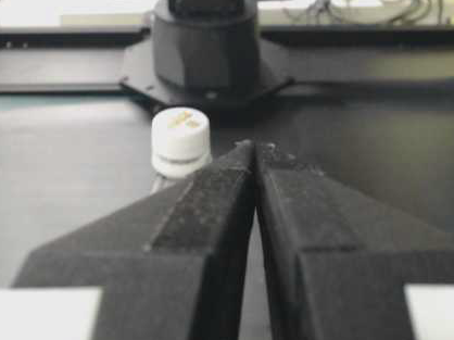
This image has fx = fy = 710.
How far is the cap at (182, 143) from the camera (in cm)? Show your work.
True size: about 3.2 cm
Endpoints: (151, 145), (210, 142)
Size in pixels = sqrt((210 - 151)^2 + (145 - 142)^2) = 59 px
Depth = focal length * true size / size in pixels = 710 * 3.2 / 59 = 38.5 cm
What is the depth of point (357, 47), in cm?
101.1
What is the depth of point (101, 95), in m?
0.873
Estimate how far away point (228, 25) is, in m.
0.801
